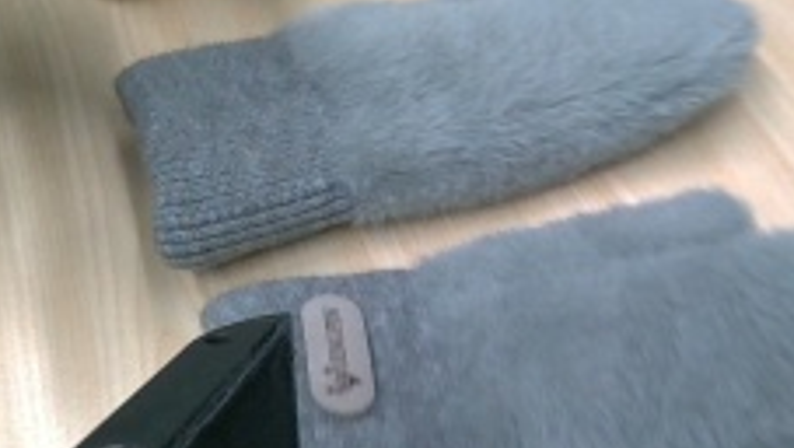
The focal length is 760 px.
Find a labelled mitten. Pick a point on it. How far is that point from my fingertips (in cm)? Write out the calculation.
Where the fingertips would meet: at (559, 345), depth ~ 11.2 cm
Labelled mitten: at (424, 106), depth ~ 25.2 cm
Forward = object depth - fingertip depth = 25.2 - 11.2 = 14.0 cm
Right of the fingertips ~ -3.3 cm
Down from the fingertips ~ -7.1 cm
Total distance = sqrt(forward**2 + right**2 + down**2) = sqrt(14.0**2 + (-3.3)**2 + (-7.1)**2) = 16.0 cm
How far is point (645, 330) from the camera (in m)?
0.206
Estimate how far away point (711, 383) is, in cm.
20.1
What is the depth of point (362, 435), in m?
0.187
